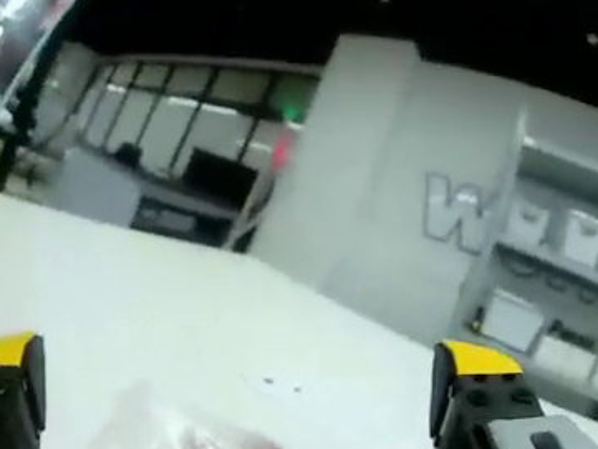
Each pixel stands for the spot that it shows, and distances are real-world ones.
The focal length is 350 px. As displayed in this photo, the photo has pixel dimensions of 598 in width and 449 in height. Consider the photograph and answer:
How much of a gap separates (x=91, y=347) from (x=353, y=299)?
2397mm

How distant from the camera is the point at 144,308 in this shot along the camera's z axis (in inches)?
15.25

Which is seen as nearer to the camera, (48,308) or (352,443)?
(48,308)

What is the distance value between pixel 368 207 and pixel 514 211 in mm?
1104

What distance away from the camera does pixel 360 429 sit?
333 mm

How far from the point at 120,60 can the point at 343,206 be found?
14.837 ft

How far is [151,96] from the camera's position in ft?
14.497

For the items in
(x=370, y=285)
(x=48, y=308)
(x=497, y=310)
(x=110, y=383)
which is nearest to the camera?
(x=110, y=383)

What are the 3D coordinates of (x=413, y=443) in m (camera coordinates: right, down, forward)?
(0.143, 0.252, 0.335)

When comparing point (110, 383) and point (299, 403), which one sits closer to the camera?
point (110, 383)

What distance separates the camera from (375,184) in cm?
264.7

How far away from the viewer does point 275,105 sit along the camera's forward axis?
3759 mm

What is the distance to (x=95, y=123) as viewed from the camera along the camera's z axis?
4634mm

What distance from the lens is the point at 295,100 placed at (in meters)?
3.674

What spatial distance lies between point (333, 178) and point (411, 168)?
62.2cm

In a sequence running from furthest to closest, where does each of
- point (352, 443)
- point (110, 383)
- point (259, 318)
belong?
1. point (259, 318)
2. point (352, 443)
3. point (110, 383)

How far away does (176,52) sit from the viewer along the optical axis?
166.95 inches

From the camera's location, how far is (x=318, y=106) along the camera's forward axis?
2.837 meters

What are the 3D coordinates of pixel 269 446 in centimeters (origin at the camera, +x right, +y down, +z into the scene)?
(-1.3, 16.5, 22.3)

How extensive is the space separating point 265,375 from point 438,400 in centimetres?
31.3

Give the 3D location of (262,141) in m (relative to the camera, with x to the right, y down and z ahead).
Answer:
(-0.386, -0.901, 3.749)

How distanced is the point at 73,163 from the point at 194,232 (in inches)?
42.41

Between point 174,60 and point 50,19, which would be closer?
point 50,19
